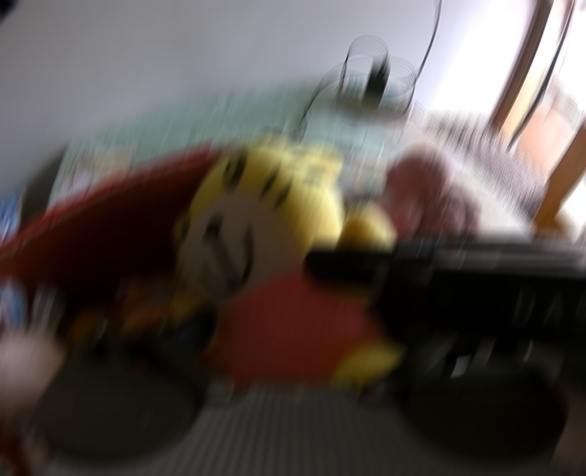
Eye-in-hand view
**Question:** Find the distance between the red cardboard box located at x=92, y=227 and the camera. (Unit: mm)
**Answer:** 148

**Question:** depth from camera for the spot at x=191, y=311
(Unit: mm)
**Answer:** 143

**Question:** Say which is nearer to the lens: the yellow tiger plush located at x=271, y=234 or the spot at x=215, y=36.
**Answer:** yellow tiger plush located at x=271, y=234

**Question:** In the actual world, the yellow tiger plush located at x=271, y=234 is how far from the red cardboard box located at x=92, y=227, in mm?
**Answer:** 135

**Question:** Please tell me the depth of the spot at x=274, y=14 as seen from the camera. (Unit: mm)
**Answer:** 392

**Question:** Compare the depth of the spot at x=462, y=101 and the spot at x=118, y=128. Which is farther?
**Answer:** spot at x=462, y=101

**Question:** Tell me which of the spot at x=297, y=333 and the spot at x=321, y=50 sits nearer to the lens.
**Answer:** spot at x=297, y=333

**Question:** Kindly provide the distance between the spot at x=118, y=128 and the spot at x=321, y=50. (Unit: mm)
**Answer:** 461

